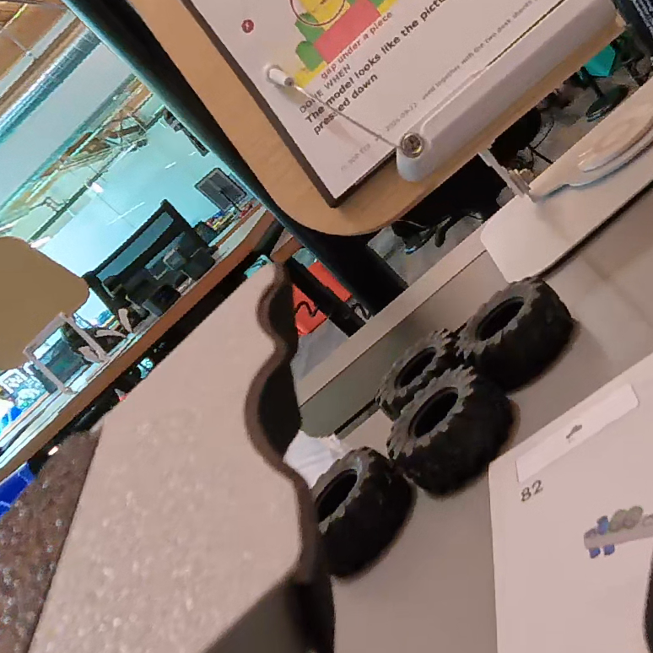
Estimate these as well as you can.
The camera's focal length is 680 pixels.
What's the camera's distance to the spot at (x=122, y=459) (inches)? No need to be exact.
Looks like 4 inches.
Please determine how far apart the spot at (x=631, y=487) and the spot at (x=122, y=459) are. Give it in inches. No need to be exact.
They're about 6 inches apart.
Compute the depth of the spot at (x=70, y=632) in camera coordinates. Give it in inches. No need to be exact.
About 3 inches.
